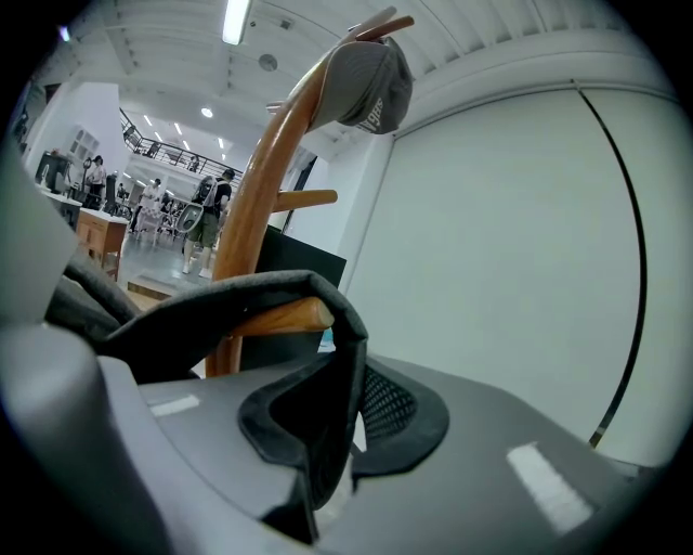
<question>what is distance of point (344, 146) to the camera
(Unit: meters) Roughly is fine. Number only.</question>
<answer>2.04</answer>
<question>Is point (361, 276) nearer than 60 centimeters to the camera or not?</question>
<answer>No.</answer>
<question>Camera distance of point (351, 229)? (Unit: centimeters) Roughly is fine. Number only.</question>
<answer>138</answer>
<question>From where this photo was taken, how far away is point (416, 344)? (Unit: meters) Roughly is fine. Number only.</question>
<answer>0.81</answer>
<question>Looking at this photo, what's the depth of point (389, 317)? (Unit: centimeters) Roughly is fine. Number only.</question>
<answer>101</answer>
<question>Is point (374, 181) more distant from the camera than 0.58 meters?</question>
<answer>Yes.</answer>
